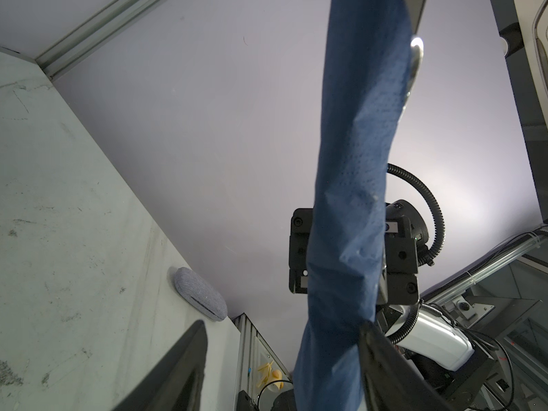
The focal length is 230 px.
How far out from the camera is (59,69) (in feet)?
1.716

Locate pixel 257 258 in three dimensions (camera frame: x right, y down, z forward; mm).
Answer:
(-46, 140, 666)

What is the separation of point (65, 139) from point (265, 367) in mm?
631

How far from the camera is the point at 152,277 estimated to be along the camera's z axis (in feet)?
1.473

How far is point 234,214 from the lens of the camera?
0.632 meters

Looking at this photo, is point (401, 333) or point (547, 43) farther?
point (547, 43)

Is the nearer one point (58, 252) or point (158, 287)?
point (58, 252)

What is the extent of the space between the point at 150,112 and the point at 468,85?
31.17 inches

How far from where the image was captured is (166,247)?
54.0 cm

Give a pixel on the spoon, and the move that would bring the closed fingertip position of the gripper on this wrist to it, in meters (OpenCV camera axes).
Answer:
[415,57], offset (0.039, -0.092, -0.027)

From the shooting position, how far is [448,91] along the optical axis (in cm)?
56.5

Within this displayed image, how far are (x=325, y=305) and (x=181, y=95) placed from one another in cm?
58.8

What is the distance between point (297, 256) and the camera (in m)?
0.206

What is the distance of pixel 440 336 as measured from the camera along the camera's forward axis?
314 millimetres

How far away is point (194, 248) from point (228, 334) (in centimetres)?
22.4

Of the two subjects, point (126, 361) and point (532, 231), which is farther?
point (532, 231)

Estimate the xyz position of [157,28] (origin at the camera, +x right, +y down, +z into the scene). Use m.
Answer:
(-0.256, -0.365, 0.520)

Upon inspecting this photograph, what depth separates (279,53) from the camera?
540 millimetres
